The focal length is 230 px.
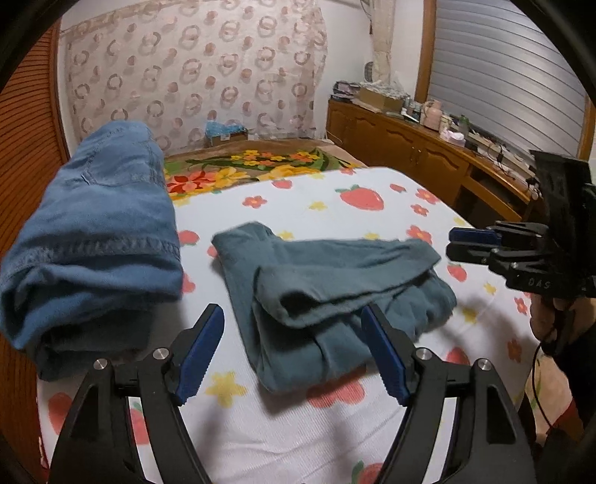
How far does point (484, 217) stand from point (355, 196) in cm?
138.0

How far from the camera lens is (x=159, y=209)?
0.145m

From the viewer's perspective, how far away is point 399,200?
0.353 meters

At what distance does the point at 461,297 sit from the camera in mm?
208

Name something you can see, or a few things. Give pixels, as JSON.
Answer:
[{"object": "ring-patterned beige curtain", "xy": [194, 71]}]

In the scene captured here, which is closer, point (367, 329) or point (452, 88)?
point (367, 329)

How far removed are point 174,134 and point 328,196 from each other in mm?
1744

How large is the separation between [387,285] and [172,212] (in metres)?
0.178

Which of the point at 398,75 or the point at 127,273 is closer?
the point at 127,273

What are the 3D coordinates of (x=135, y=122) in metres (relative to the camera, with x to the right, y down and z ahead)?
(-0.203, -0.167, 0.212)

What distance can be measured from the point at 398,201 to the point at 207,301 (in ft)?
1.061

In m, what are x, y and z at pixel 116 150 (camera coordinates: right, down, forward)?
(-0.181, -0.103, 0.168)

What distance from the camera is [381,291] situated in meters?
0.162

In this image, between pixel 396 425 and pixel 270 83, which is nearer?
pixel 396 425

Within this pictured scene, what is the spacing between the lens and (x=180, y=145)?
157.9cm

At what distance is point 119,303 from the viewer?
0.112m

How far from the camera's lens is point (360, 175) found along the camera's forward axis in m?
0.405

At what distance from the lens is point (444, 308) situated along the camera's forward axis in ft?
0.567
